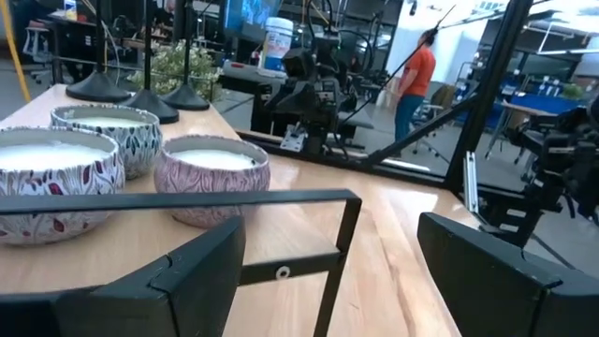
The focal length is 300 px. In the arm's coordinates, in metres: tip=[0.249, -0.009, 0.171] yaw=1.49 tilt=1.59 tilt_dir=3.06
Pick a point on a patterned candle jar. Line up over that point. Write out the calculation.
Patterned candle jar: at (42, 154)
Spot straight below the gripper: below the picture
Offset right in the picture ~ -0.129 m
Offset up in the picture ~ 0.034 m
Picture right, in the arm's axes = (cos(yaw), sin(yaw)) = (cos(1.49), sin(1.49)) = (0.081, 0.997)
Picture up, in the arm's axes = (-sin(yaw), cos(yaw)) = (-0.997, 0.081)
Move = offset right * picture right + offset up * picture up = -0.129 * (0.081, 0.997) + 0.034 * (-0.997, 0.081) = (-0.044, -0.126) m
Goal = tip + move = (0.249, -0.009) + (-0.044, -0.126) = (0.205, -0.135) m
Distance to move = sqrt((-0.044)**2 + (-0.126)**2) = 0.133 m
Already lined up (within 0.02 m)? 0.133 >= 0.02, so no
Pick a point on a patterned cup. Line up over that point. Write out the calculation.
Patterned cup: at (140, 145)
Spot straight below the gripper: below the picture
Offset right in the picture ~ -0.109 m
Offset up in the picture ~ 0.080 m
Picture right, in the arm's axes = (cos(yaw), sin(yaw)) = (cos(1.49), sin(1.49)) = (0.081, 0.997)
Picture up, in the arm's axes = (-sin(yaw), cos(yaw)) = (-0.997, 0.081)
Move = offset right * picture right + offset up * picture up = -0.109 * (0.081, 0.997) + 0.080 * (-0.997, 0.081) = (-0.089, -0.102) m
Goal = tip + move = (0.249, -0.009) + (-0.089, -0.102) = (0.160, -0.111) m
Distance to move = sqrt((-0.089)**2 + (-0.102)**2) = 0.135 m
Already lined up (within 0.02 m)? 0.135 >= 0.02, so no
